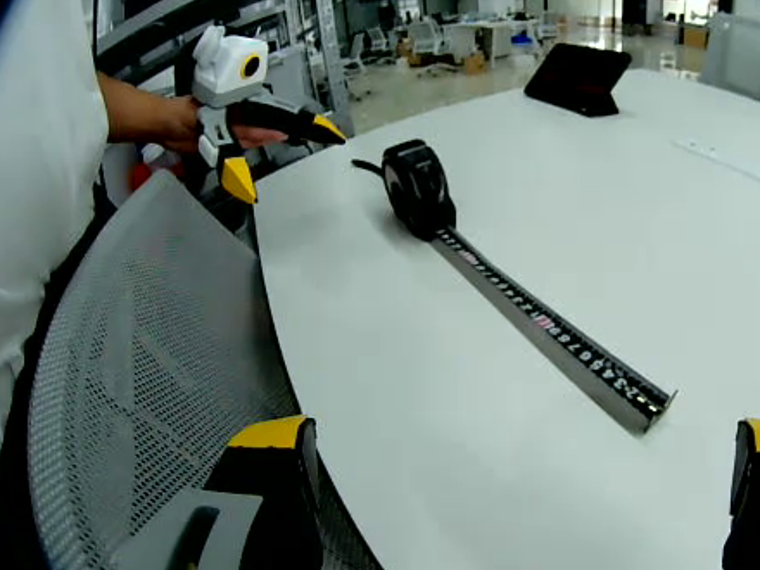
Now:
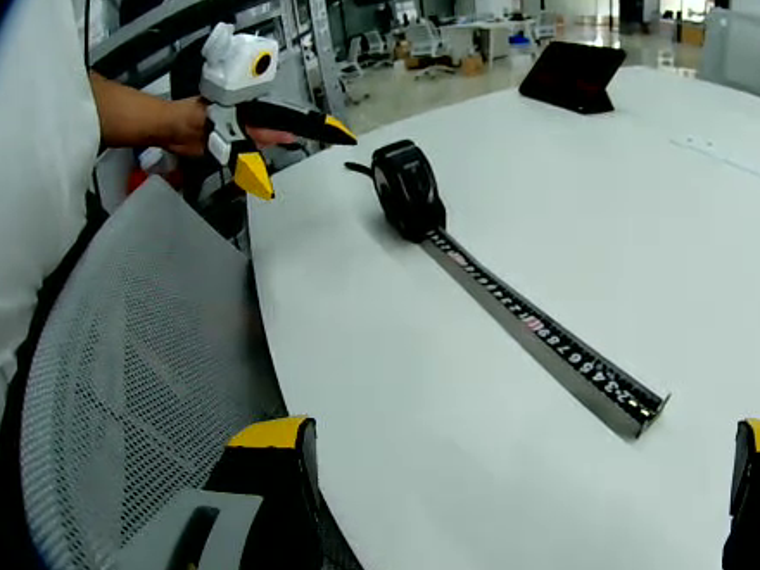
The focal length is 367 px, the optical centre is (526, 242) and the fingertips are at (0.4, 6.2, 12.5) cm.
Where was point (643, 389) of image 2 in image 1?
[651, 386]
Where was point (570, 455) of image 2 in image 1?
[580, 449]
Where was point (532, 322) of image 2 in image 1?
[543, 320]
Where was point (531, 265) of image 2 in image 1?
[539, 264]
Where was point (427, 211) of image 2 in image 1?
[438, 210]
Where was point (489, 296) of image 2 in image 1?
[500, 294]
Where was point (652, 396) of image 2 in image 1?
[658, 392]
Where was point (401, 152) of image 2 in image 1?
[413, 152]
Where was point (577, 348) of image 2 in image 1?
[587, 346]
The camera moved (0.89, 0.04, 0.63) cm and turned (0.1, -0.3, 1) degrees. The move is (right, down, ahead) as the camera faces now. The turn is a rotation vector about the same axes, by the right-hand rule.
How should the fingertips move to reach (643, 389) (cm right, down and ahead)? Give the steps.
Same point in image 1: (651, 386)
Lens distortion: too large to triangulate
Estimated depth ≈ 18.7 cm
Right of the camera ≈ 6.6 cm
Down from the camera ≈ 8.3 cm
From the fingertips = (right, down, depth) - fingertips = (6.6, 8.3, 18.7) - (0.4, 6.2, 12.5) = (6.2, 2.1, 6.2) cm
Would closing now pinch that exact spot? no
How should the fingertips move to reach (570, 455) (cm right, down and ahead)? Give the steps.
Same point in image 1: (580, 449)
Lens distortion: large, but it has little effect on this depth
Without the rotation = (580, 449) rotated by (-0.1, 0.3, -1) degrees = (586, 449)
Shift in x = 586 - 570 = 16 px
Pixels from centre = 586 - 526 = 60 px
Depth = (focal length * move right - pixels from centre * move ahead) / shift = (367 * 0.89 - 60 * 0.63) / 16 = (326.63 - 37.8) / 16 = 288.83 / 16 = 18.1 cm
Right of the camera ≈ 2.5 cm
Down from the camera ≈ 12.0 cm
From the fingertips = (right, down, depth) - fingertips = (2.5, 12.0, 18.1) - (0.4, 6.2, 12.5) = (2.1, 5.8, 5.6) cm
Would closing now pinch that exact spot? no
